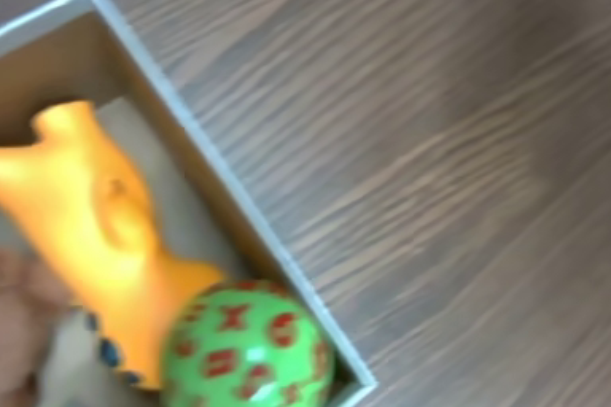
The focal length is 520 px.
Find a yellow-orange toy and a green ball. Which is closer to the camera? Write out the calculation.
Yellow-orange toy: at (62, 182), depth ≈ 21.3 cm
Green ball: at (245, 355), depth ≈ 18.7 cm
Compare the depths: 18.7 < 21.3
Closer: green ball
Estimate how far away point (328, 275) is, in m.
0.304
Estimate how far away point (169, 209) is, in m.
0.285
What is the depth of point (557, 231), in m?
0.339
